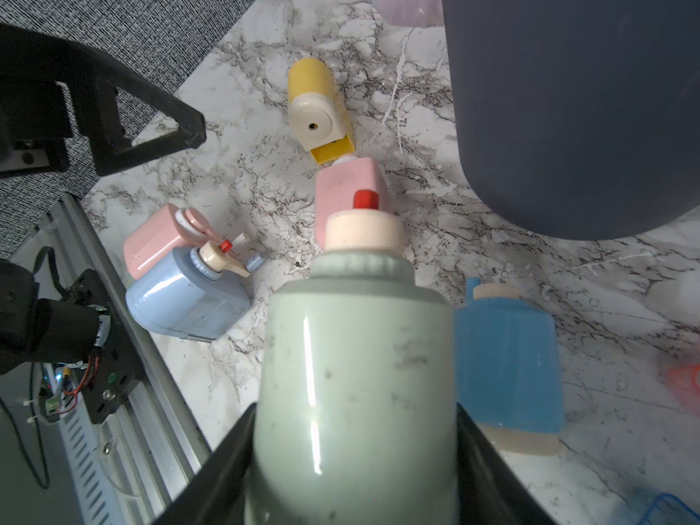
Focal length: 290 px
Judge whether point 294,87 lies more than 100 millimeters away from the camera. yes
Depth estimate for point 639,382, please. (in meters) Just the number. 0.19
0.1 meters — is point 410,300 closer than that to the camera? yes
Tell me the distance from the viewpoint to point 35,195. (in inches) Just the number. 20
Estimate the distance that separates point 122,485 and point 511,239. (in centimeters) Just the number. 43
